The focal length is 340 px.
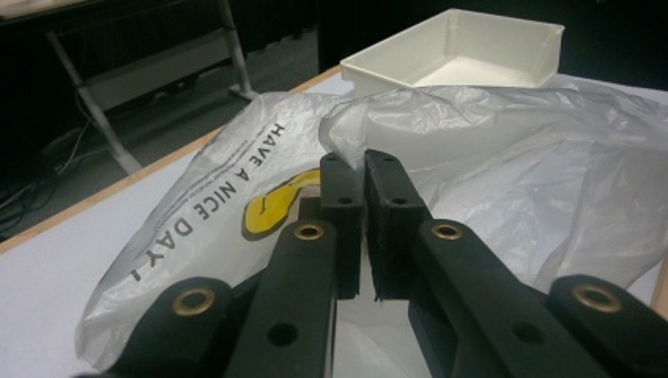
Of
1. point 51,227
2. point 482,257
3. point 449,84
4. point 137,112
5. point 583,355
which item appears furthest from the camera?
point 137,112

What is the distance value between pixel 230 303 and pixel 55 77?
205.5 centimetres

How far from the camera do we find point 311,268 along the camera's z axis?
66mm

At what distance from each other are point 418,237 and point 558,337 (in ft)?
0.105

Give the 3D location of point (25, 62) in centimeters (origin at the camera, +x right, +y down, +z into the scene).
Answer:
(-135.6, -56.0, 149.6)

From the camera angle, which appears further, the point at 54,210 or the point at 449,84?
the point at 54,210

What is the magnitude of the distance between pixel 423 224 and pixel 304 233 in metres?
0.027

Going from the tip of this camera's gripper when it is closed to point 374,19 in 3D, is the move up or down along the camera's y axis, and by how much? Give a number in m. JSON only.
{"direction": "up", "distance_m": 0.719}

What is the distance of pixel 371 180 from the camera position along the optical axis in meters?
0.097

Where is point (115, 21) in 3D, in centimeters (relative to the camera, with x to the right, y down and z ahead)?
(-104.7, -80.7, 162.5)

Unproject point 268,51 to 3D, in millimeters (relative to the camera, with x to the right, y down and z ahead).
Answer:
(-482, -1016, 2506)

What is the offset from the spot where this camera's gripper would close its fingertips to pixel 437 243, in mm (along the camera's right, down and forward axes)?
(17, 16, -37)

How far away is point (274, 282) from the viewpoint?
62 mm

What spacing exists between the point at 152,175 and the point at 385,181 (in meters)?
0.437

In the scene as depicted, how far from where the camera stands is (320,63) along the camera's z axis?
5.531ft

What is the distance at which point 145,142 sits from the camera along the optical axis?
1716 millimetres

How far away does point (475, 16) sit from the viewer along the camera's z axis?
1.888 feet

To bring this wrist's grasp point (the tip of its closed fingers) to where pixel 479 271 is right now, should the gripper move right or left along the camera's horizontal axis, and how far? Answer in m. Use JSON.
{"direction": "right", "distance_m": 0.022}

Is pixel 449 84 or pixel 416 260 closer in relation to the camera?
pixel 416 260

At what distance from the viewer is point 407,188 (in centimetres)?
9.0

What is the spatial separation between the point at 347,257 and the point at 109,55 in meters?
2.035

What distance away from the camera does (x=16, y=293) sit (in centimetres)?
32.5

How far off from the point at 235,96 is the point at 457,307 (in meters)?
2.127

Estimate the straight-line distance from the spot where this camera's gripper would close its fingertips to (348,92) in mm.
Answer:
495

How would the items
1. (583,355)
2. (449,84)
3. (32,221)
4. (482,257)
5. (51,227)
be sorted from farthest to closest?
(32,221) → (449,84) → (51,227) → (482,257) → (583,355)

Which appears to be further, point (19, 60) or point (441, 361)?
point (19, 60)

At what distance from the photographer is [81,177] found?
61.77 inches
